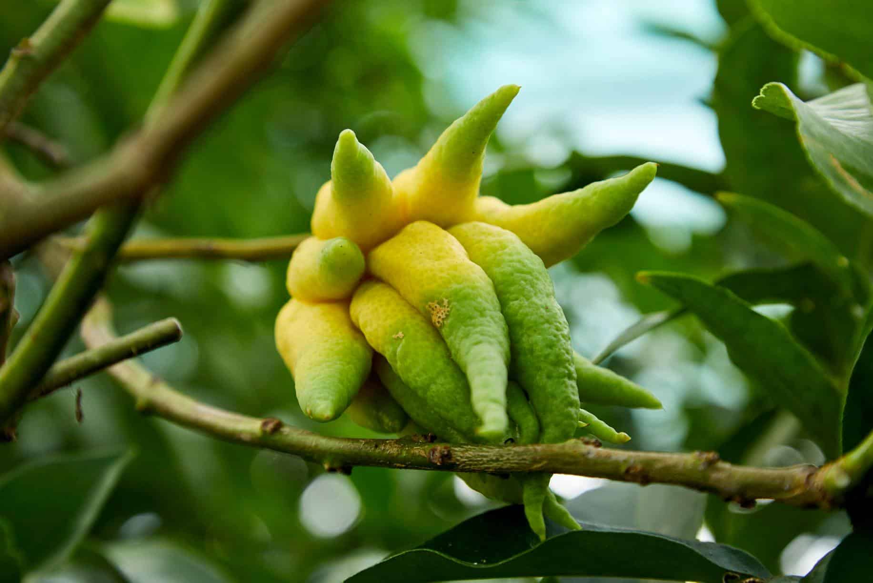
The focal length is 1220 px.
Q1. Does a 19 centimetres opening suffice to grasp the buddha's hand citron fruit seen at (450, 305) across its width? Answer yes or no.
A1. yes

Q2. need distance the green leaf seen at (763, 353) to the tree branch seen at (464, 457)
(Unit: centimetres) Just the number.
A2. 13.4

